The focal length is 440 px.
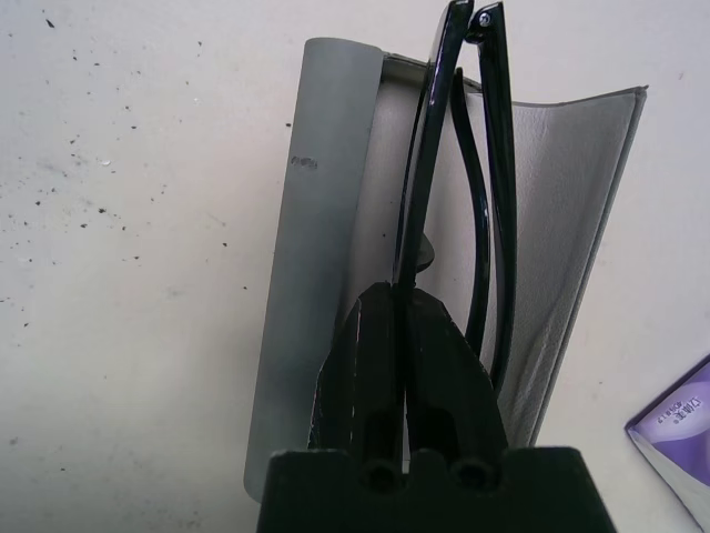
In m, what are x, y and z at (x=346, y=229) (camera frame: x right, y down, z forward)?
(-0.002, -0.010, 0.128)

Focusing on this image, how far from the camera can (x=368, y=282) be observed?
6.15 inches

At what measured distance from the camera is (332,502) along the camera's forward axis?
56 millimetres

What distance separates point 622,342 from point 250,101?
0.18m

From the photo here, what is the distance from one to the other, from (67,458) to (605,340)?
220 mm

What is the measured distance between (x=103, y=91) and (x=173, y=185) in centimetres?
3.3

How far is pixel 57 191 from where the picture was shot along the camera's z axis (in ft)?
0.44

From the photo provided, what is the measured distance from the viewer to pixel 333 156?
0.12m

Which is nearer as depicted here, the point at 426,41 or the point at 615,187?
the point at 615,187

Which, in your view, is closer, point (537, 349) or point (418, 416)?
point (418, 416)

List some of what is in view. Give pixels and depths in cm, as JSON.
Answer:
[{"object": "black sunglasses", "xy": [495, 167], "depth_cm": 12.5}]

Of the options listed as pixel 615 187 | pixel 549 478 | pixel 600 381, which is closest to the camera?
pixel 549 478

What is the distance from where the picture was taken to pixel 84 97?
0.422 feet

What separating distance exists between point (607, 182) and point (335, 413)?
0.305 feet

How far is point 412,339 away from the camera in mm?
99

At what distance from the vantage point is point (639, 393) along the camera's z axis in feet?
0.65

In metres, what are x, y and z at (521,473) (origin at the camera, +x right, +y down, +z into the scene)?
(0.024, 0.029, 0.060)

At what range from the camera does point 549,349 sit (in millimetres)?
128
